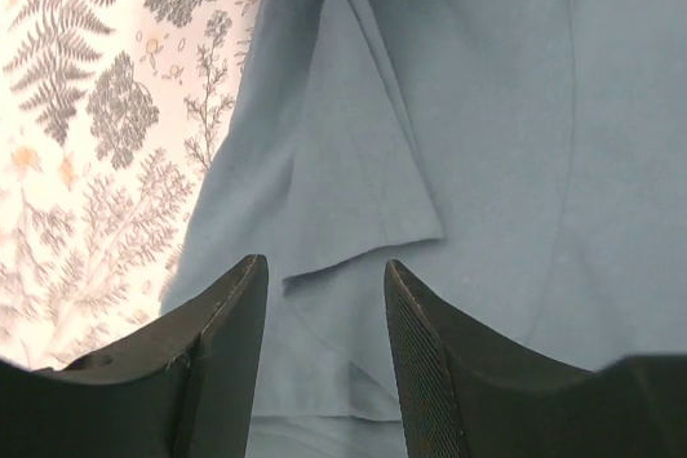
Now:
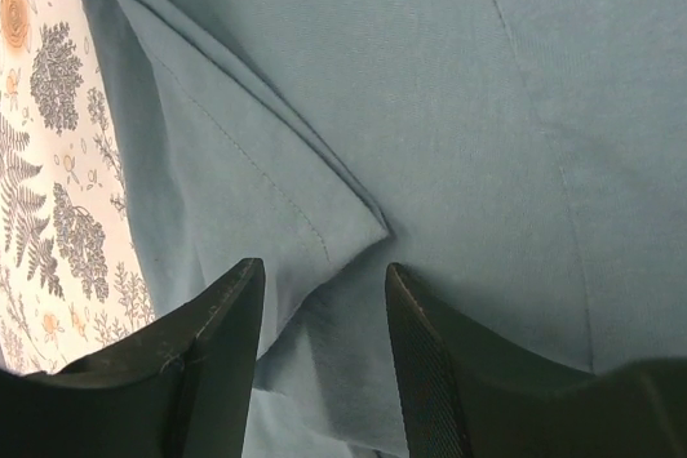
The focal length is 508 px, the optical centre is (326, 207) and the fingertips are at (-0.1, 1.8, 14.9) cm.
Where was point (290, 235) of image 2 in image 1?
[373, 205]
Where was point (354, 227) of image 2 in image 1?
[427, 219]
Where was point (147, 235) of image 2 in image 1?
[237, 148]
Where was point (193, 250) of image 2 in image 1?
[276, 179]
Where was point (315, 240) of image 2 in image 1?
[392, 218]
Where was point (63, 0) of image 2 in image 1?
out of view
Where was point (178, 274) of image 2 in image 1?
[243, 186]
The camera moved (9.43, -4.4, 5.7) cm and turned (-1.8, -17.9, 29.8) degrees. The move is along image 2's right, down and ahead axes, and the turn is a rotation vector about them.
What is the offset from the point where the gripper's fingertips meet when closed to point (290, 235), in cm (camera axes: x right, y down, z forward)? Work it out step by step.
Same point in image 1: (373, 205)
Lens distortion: small
Without the rotation = (373, 205) rotated by (1.8, 17.9, -29.8) degrees = (524, 121)
Disparity in x = 524 − 290 = 234 px
Pixels from centre = 524 − 326 = 198 px
Depth = (focal length × move right − pixels from centre × move ahead) / disparity = (508 × 9.43 − 198 × 5.7) / 234 = (4790.44 − 1128.6) / 234 = 3661.84 / 234 = 15.6 cm
Right of the camera = (x − centre x) × depth / focal length = (290 − 326) × 15.6 / 508 = -1.1 cm
Down from the camera = (y − centre y) × depth / focal length = (235 − 207) × 15.6 / 508 = 0.9 cm
Offset = (right, down, depth) − fingertips = (-1.1, 0.9, 15.6) − (-0.1, 1.8, 14.9) = (-1.0, -0.9, 0.7) cm
If I closed now, would that point be between the fingertips? maybe
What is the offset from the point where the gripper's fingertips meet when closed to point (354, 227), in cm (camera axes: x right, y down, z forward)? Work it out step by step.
Same point in image 1: (427, 219)
Lens distortion: small
Without the rotation = (427, 219) rotated by (1.8, 17.9, -29.8) degrees = (589, 102)
Disparity in x = 589 − 354 = 235 px
Pixels from centre = 589 − 326 = 263 px
Depth = (focal length × move right − pixels from centre × move ahead) / disparity = (508 × 9.43 − 263 × 5.7) / 235 = (4790.44 − 1499.1) / 235 = 3291.34 / 235 = 14.0 cm
Right of the camera = (x − centre x) × depth / focal length = (354 − 326) × 14.0 / 508 = 0.8 cm
Down from the camera = (y − centre y) × depth / focal length = (227 − 207) × 14.0 / 508 = 0.6 cm
Offset = (right, down, depth) − fingertips = (0.8, 0.6, 14.0) − (-0.1, 1.8, 14.9) = (0.9, -1.2, -0.9) cm
If I closed now, would that point be between the fingertips? maybe
